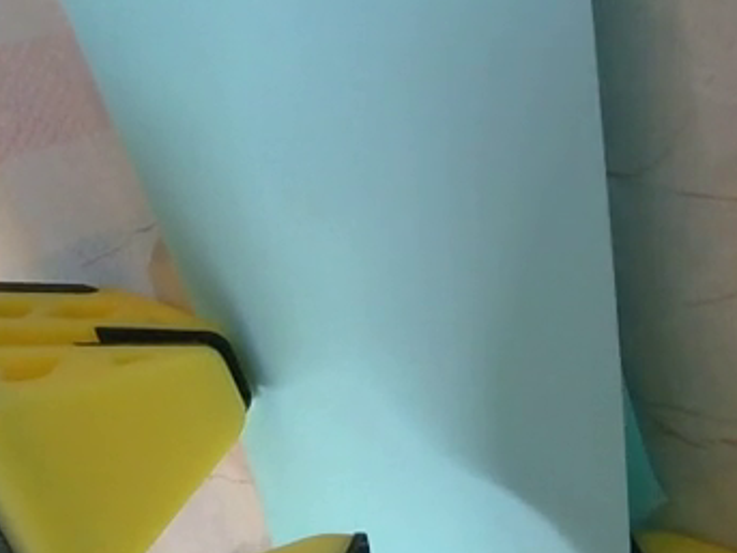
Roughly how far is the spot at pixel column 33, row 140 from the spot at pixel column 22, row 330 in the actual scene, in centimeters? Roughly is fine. Just about 5 centimetres.
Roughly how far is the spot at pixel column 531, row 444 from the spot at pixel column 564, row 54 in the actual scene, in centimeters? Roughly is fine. Just about 4 centimetres.
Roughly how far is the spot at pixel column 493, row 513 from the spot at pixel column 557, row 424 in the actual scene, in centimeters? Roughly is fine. Just about 2 centimetres.
